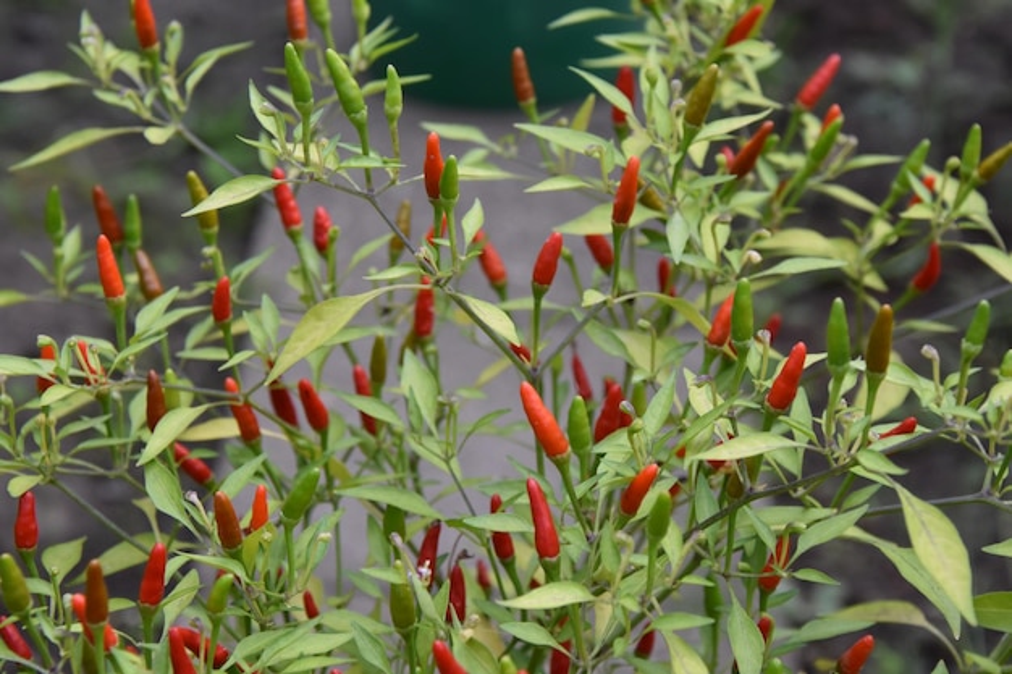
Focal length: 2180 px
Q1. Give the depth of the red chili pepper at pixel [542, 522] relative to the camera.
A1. 60.4 cm

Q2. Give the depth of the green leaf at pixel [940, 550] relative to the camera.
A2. 56.4 cm

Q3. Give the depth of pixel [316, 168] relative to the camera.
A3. 63.7 cm

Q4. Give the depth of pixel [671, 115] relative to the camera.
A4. 68.7 cm

